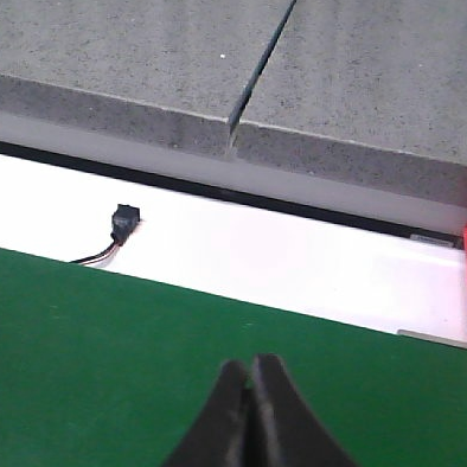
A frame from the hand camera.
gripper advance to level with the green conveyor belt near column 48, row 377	18.4 centimeters
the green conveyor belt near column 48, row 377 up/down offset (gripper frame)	down 11.5 centimeters
